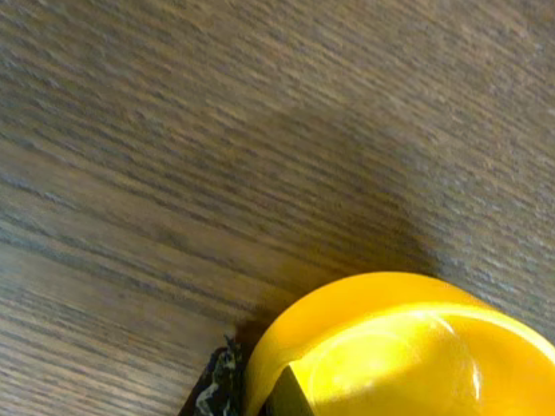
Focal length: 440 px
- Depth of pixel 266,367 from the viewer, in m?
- About 0.08 m
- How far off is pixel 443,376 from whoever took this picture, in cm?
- About 11 cm
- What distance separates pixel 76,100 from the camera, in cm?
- About 9 cm
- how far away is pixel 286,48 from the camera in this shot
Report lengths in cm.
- About 9 cm
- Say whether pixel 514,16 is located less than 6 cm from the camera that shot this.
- No
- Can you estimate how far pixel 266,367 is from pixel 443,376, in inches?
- About 2 in
